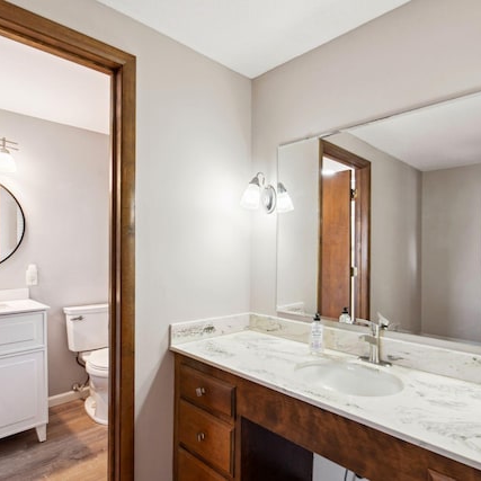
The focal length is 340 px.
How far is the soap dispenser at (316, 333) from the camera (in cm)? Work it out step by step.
Opposite edges: (316, 312), (316, 353)
Real span: about 19.6 cm
Span in pixels = 353 - 312 = 41 px
Distance from the camera = focal length * real span / span in pixels = 340 * 19.6 / 41 = 162.5 cm
